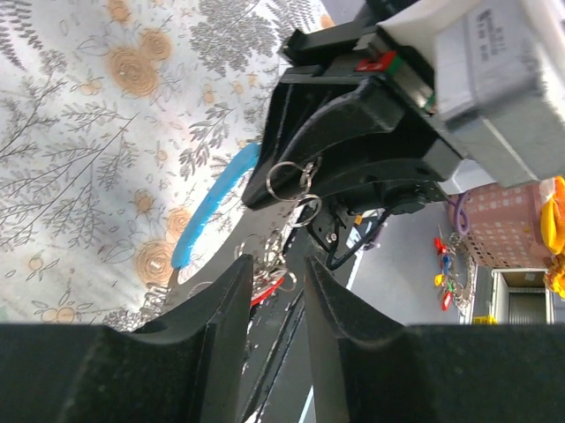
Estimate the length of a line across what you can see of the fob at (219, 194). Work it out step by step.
Real size ≈ 11.5 cm
Opposite edges: (172, 266), (255, 142)
Size in pixels = sqrt((255 - 172)^2 + (266 - 142)^2) = 149 px
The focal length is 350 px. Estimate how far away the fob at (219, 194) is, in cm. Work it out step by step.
Distance = focal length * real size / size in pixels = 350 * 11.5 / 149 = 27.0 cm
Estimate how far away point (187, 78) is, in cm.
34.5
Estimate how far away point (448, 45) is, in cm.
9.6
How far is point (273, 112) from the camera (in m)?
0.211
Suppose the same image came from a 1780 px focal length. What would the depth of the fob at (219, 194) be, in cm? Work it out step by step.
Distance = focal length * real size / size in pixels = 1780 * 11.5 / 149 = 137.4 cm
